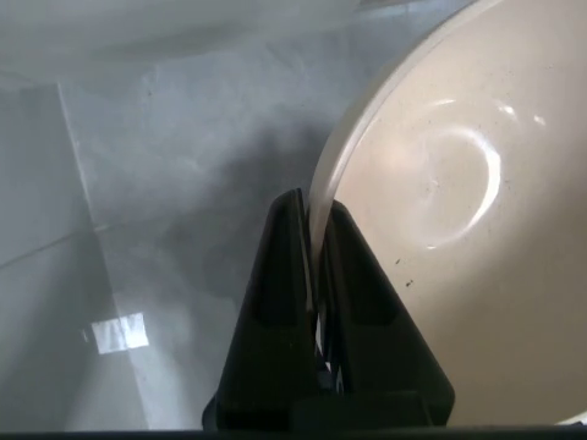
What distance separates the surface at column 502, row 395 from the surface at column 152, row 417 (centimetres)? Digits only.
76
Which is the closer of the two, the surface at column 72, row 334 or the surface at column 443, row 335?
surface at column 443, row 335
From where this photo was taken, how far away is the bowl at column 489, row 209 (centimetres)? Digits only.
17
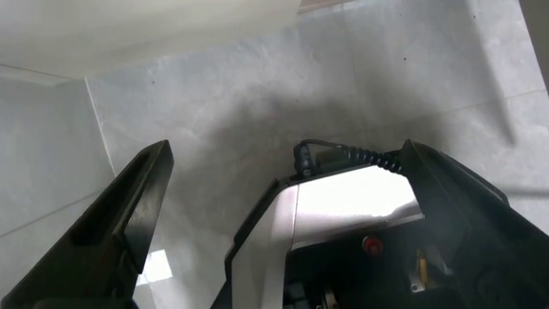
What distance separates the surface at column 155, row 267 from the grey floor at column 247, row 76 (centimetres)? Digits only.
48
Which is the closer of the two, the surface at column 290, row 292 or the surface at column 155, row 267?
surface at column 290, row 292
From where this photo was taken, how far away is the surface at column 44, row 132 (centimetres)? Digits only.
48
